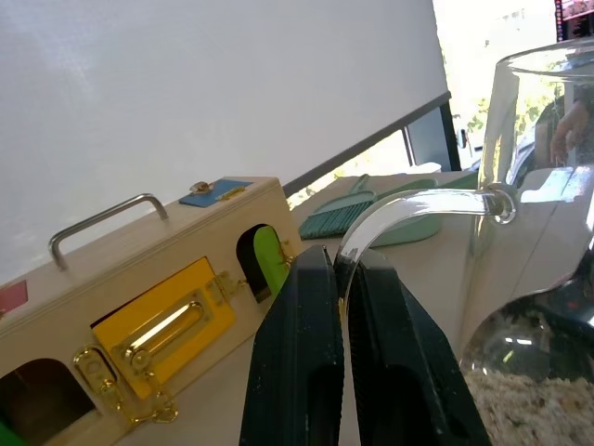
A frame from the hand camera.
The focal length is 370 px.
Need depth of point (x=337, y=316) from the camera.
approximately 0.067 metres

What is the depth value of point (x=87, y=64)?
approximately 0.565 metres

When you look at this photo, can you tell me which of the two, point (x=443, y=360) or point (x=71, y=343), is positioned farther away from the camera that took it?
point (x=71, y=343)

